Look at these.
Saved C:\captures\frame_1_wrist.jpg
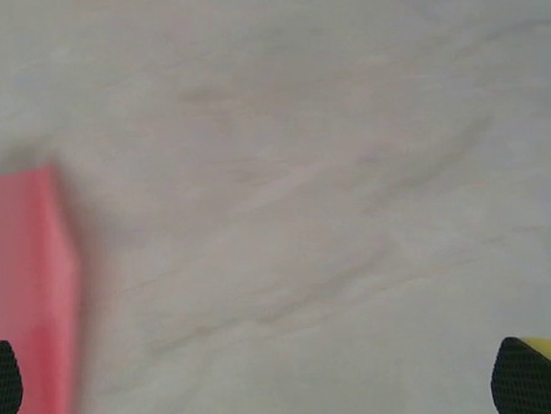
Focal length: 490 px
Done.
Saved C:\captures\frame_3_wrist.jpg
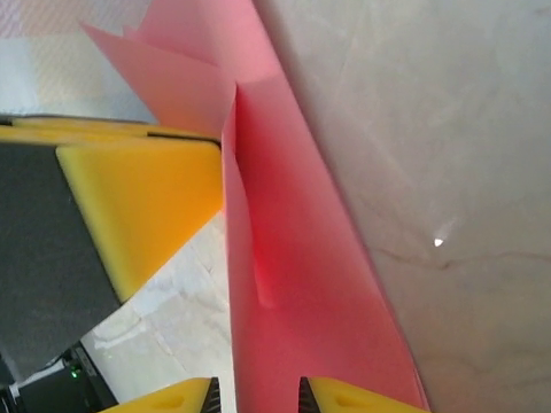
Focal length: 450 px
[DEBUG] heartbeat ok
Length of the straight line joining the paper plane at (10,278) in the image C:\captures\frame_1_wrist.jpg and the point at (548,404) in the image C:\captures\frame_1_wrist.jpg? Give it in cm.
30.3 centimetres
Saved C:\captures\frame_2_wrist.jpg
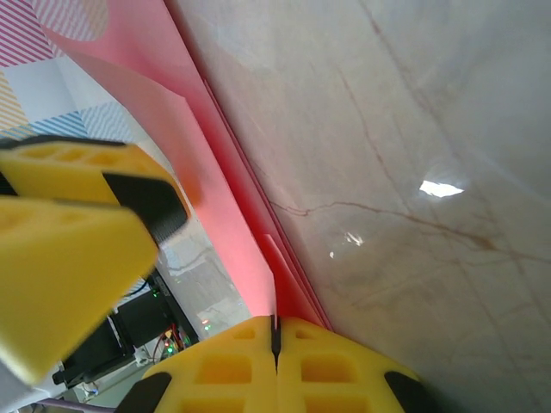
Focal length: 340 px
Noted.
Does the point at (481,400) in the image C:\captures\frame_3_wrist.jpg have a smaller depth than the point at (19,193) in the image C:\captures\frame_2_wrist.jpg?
yep
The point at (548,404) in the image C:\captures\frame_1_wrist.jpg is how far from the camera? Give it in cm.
8.1 centimetres
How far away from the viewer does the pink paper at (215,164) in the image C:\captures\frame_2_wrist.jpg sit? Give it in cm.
9.3 centimetres
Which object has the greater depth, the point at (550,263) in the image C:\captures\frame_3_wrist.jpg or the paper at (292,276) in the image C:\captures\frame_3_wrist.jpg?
the paper at (292,276) in the image C:\captures\frame_3_wrist.jpg
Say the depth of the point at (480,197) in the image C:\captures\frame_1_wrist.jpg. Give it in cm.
29.4 centimetres
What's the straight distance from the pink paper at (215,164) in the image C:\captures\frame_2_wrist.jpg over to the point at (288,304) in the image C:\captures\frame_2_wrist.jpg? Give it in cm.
4.3 centimetres
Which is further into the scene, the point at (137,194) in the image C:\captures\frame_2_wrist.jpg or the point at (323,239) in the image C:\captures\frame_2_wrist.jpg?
the point at (137,194) in the image C:\captures\frame_2_wrist.jpg
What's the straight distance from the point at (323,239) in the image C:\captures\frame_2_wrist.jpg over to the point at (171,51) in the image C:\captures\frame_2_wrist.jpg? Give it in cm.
6.6 centimetres
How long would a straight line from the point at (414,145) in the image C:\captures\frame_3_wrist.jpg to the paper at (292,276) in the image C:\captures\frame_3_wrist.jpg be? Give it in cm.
4.8 centimetres
